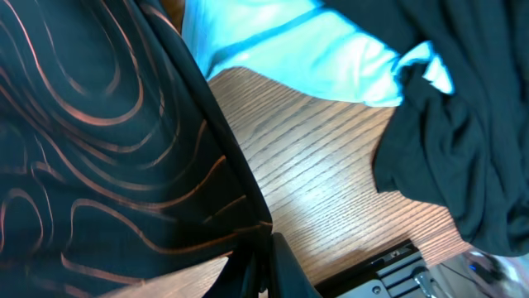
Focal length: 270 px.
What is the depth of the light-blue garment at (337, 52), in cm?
20.3
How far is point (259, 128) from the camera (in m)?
0.239
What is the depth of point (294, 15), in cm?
20.3
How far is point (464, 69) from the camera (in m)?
0.194
